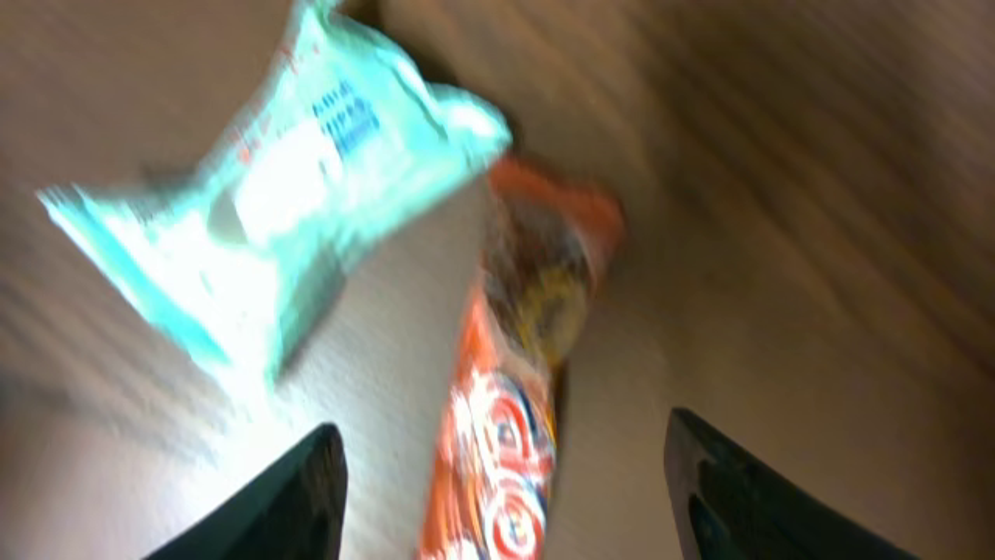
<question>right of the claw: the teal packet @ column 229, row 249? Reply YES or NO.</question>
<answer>NO</answer>
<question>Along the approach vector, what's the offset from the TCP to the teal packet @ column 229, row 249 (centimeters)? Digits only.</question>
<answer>7.0</answer>
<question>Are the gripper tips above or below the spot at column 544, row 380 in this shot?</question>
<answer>below</answer>
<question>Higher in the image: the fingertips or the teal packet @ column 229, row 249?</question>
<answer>the teal packet @ column 229, row 249</answer>
